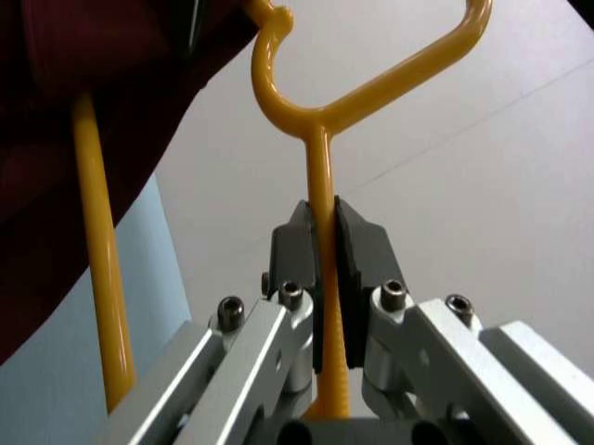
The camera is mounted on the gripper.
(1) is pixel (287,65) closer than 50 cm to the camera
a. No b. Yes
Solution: a
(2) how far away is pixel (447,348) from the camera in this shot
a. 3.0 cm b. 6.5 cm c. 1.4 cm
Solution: b
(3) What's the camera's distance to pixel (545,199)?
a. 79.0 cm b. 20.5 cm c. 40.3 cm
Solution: a
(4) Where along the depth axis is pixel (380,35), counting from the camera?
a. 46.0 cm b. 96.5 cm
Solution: b
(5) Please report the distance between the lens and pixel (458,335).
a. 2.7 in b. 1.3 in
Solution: a
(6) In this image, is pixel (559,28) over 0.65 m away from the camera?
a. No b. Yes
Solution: b
